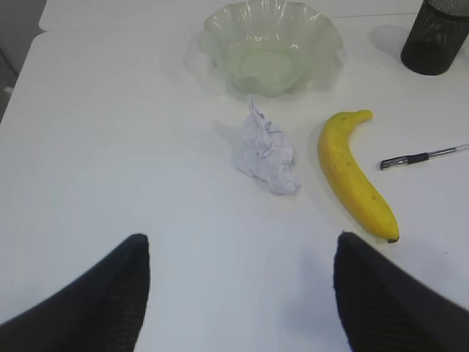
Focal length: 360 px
Operator: Say whether the banana is less than 75 cm from the pincer tips. (Y/N)
Robot: Y
